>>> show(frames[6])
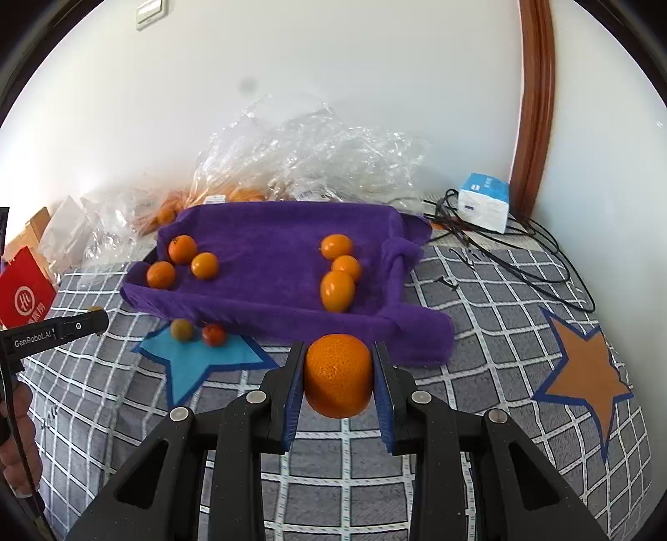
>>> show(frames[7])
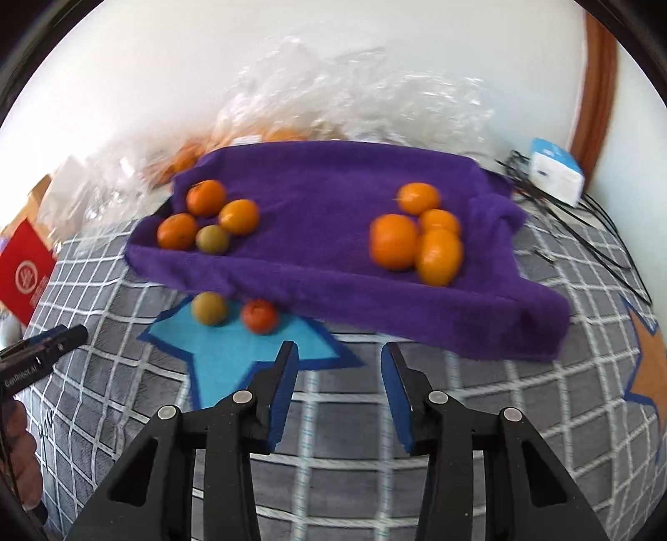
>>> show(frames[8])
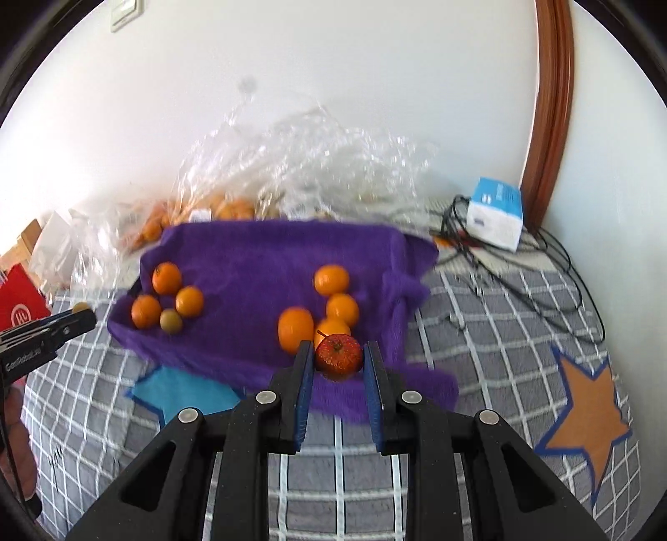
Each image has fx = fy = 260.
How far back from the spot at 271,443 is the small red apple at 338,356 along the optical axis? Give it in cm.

4.3

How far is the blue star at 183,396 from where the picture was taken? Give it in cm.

19.9

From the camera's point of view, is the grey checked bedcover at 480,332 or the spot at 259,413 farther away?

grey checked bedcover at 480,332

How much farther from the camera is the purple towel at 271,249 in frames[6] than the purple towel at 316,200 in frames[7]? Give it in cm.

8.1

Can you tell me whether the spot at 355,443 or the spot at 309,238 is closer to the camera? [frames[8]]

spot at 355,443

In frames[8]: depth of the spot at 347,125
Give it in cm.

37.0

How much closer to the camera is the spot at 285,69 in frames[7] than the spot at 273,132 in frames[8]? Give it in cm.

7.8

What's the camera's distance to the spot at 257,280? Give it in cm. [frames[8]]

29.6

